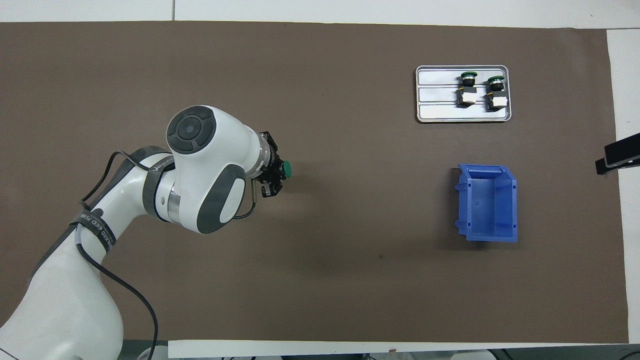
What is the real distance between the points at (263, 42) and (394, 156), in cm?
44.6
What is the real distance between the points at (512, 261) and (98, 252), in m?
0.866
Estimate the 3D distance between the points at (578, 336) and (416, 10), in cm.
89.7
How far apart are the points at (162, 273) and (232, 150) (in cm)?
49.9
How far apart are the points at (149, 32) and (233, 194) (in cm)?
64.0
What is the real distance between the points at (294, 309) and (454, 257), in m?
0.408
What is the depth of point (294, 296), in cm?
83.1
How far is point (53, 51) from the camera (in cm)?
88.6
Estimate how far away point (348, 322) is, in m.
0.821
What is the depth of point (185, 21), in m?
0.883
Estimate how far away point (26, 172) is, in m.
0.849
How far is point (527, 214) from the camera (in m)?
0.846
